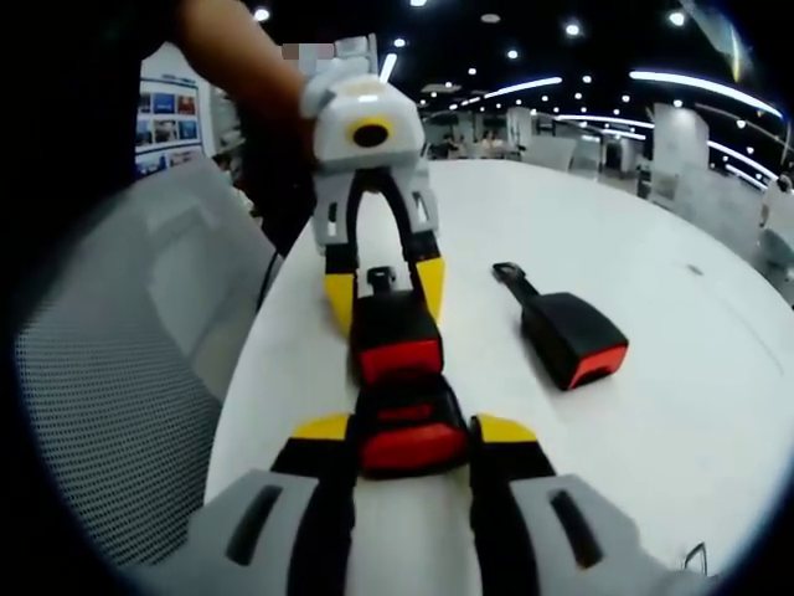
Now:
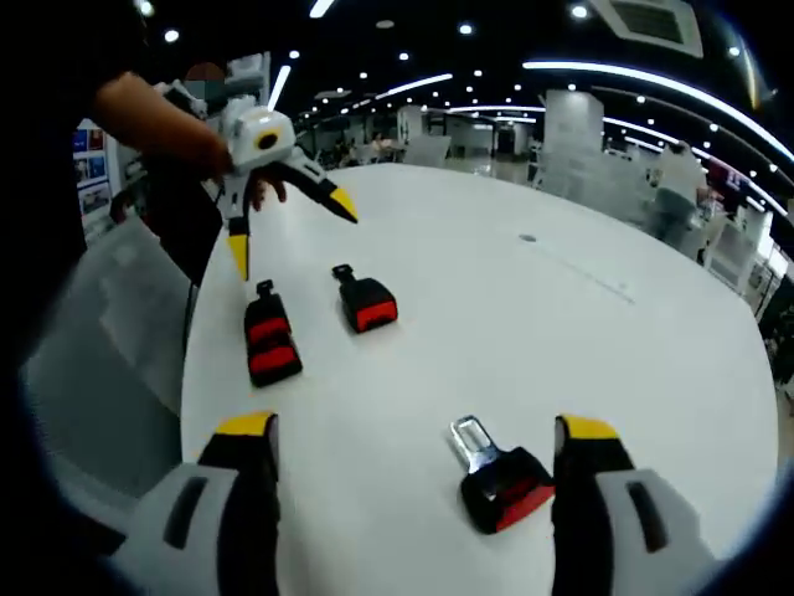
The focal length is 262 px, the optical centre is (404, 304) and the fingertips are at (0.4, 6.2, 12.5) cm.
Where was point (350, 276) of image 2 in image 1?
[526, 284]
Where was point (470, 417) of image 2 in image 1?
out of view
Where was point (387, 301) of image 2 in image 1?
[620, 345]
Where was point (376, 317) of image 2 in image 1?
[596, 367]
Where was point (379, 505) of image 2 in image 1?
out of view
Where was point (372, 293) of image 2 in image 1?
[600, 330]
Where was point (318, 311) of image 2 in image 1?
[481, 332]
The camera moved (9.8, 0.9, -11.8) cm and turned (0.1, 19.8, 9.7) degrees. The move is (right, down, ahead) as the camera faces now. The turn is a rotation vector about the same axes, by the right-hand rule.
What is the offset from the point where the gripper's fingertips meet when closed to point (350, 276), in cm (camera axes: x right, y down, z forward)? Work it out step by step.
Match in image 1: (526, 284)
Lens distortion: too large to triangulate
Depth ≈ 35.2 cm
Right of the camera = (x - centre x) × depth / focal length = (350 - 404) × 35.2 / 262 = -7.3 cm
Down from the camera = (y - centre y) × depth / focal length = (276 - 304) × 35.2 / 262 = -3.8 cm
From the fingertips = (right, down, depth) - fingertips = (-7.3, -3.8, 35.2) - (0.4, 6.2, 12.5) = (-7.7, -10.0, 22.7) cm
If I closed now, would that point be between the fingertips? no
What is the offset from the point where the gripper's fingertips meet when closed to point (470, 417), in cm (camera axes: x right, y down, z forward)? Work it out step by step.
Match in image 1: out of view, so can't triangulate
Depth ≈ 18.1 cm
Right of the camera ≈ 5.0 cm
Down from the camera ≈ 8.6 cm
From the fingertips = (right, down, depth) - fingertips = (5.0, 8.6, 18.1) - (0.4, 6.2, 12.5) = (4.6, 2.4, 5.6) cm
If I closed now, would that point be between the fingertips? no
